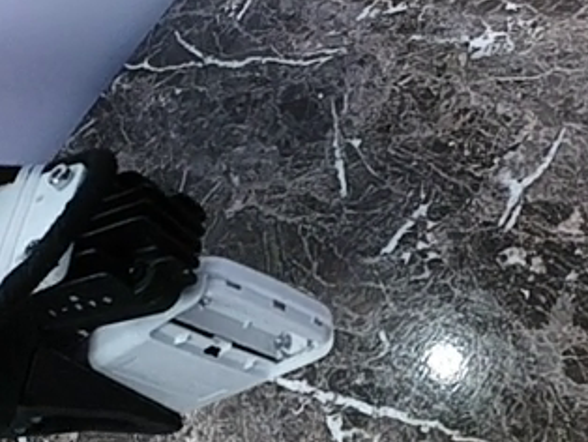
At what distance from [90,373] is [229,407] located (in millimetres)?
178

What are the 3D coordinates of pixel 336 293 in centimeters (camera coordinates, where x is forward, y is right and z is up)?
(37.8, 2.5, -4.3)

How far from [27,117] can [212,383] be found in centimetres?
53.7

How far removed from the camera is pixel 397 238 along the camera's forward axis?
37.3 centimetres

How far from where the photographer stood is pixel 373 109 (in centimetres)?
43.4

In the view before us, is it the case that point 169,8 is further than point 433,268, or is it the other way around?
point 169,8

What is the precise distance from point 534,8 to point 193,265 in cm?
33.9

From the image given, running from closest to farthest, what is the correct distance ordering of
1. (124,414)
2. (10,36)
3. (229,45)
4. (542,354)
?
(124,414) → (542,354) → (229,45) → (10,36)

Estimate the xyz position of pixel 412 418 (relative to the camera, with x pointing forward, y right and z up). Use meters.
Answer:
(0.315, 0.062, -0.100)

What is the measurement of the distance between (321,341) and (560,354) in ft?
0.50

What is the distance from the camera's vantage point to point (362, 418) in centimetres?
32.9

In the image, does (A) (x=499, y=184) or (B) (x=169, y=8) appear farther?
(B) (x=169, y=8)

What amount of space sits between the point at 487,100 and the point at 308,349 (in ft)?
0.81

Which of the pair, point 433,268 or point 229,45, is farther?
point 229,45

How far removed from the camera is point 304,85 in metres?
0.48

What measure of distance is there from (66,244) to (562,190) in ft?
0.89

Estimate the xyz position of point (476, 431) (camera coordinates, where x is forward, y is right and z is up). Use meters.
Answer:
(0.293, 0.090, -0.102)

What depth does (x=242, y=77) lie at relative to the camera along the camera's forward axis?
533 mm

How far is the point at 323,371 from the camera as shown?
0.36 metres

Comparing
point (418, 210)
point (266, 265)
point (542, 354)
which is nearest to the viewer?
point (542, 354)

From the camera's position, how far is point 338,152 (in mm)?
432

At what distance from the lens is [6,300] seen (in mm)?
142

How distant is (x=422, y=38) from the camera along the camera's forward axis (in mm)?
441
